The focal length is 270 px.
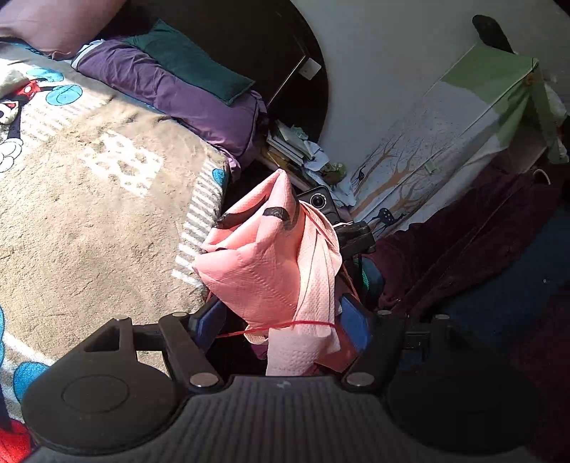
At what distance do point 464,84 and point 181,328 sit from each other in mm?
1351

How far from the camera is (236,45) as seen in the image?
795 millimetres

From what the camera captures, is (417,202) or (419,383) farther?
(417,202)

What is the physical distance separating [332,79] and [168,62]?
0.712 meters

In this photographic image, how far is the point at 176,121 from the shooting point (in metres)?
0.597

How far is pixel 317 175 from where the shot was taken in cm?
105.7

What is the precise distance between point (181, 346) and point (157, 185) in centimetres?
39.5

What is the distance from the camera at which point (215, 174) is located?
1.869 ft

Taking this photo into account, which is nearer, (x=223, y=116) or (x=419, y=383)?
(x=419, y=383)

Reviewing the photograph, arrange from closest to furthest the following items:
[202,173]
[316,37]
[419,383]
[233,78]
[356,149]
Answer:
[419,383]
[202,173]
[233,78]
[316,37]
[356,149]

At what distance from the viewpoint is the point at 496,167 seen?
0.767 m

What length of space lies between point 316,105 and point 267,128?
0.261 metres

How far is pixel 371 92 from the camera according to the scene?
105.5cm

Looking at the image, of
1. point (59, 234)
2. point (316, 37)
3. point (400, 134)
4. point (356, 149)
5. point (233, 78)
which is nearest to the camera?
point (59, 234)

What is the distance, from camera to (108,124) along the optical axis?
1.357ft

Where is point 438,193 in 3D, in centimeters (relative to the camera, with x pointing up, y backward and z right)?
(17.1, -92.3, 61.7)

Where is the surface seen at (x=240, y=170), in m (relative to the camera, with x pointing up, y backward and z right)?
(0.187, -0.724, -0.117)

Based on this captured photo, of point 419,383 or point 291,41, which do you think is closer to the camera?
point 419,383

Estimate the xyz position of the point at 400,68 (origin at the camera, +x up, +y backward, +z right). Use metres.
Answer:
(0.787, -0.975, 0.553)

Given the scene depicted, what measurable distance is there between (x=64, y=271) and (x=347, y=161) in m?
1.265

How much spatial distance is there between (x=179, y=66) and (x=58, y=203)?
621 millimetres

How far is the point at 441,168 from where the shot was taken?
876 mm

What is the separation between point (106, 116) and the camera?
1.392ft
